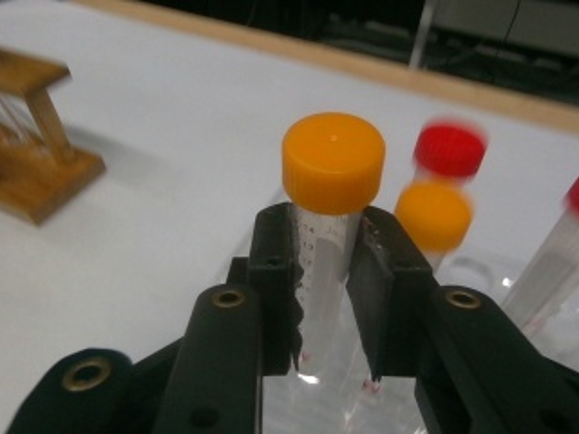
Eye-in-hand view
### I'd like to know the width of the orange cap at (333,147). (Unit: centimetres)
Approximately 1.6 centimetres

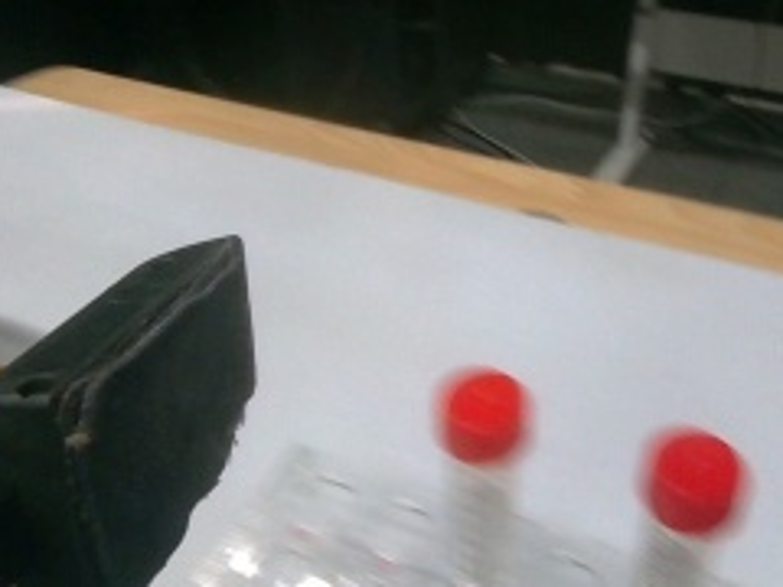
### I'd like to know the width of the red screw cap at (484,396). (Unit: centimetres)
Approximately 1.8 centimetres

